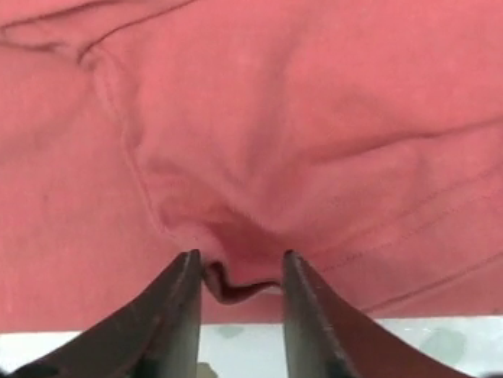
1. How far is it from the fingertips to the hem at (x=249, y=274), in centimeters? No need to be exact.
About 3 centimeters.
